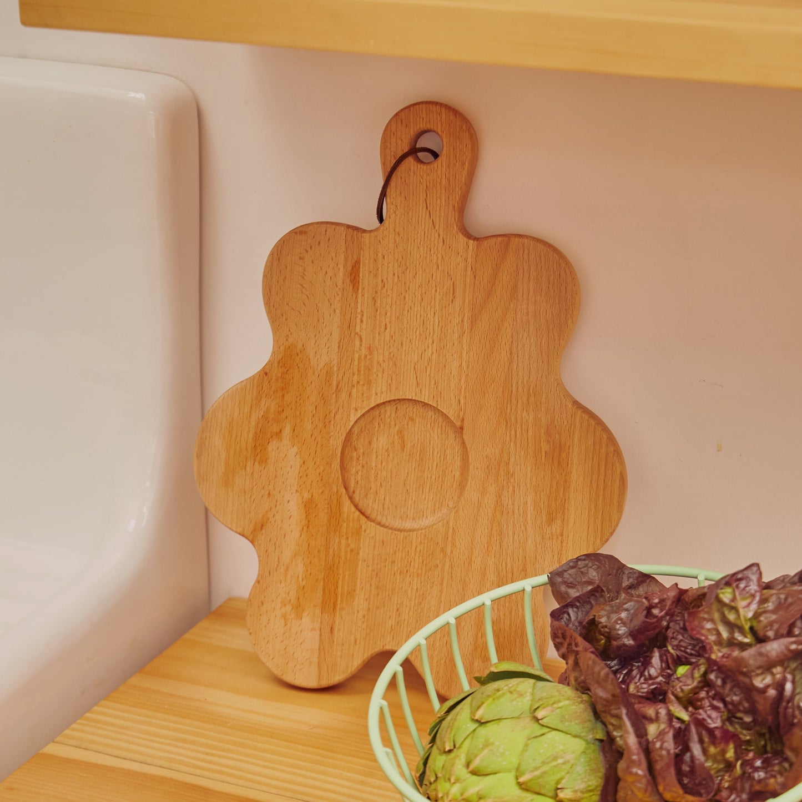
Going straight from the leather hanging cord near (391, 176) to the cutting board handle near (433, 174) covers 3 centimetres.
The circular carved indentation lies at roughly 86 centimetres from the camera.
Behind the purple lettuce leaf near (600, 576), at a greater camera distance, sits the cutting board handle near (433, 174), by 11 centimetres.
